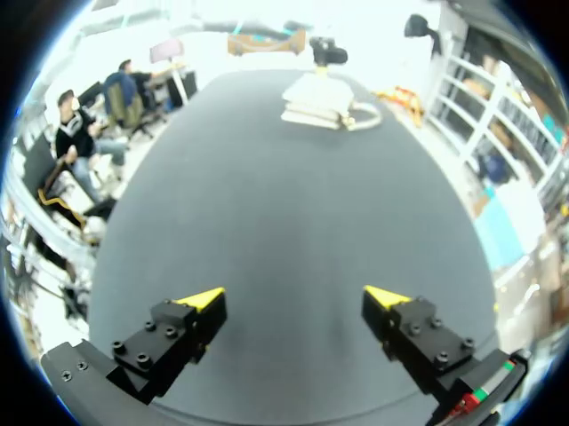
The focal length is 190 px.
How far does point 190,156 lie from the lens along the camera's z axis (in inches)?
11.78

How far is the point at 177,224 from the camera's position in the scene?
0.22 m

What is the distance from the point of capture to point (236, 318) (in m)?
0.17

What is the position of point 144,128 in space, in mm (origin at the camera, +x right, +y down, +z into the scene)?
(-1762, -1097, 1511)

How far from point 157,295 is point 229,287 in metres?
0.09

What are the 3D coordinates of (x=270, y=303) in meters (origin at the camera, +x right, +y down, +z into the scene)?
(-0.024, 0.084, 0.181)

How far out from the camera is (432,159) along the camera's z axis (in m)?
0.37

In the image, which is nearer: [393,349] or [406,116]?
[393,349]

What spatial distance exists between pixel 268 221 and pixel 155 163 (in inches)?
10.81

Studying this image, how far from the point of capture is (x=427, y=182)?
310mm

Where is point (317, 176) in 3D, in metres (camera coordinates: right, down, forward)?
(0.037, -0.069, 0.286)

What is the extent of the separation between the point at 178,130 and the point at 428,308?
517mm

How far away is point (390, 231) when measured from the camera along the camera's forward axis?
240 mm

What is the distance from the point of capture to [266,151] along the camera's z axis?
0.31m

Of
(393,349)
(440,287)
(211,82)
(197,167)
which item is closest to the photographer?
(393,349)

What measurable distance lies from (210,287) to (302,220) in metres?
0.14

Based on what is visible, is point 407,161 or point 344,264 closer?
point 344,264

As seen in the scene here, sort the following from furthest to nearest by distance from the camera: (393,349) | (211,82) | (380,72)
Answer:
(380,72), (211,82), (393,349)

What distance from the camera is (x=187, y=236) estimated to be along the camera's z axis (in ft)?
0.70

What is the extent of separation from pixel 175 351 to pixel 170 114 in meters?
2.96

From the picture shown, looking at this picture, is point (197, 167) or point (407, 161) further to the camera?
point (407, 161)

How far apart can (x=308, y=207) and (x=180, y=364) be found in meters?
0.23

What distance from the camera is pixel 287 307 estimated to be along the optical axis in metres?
0.18
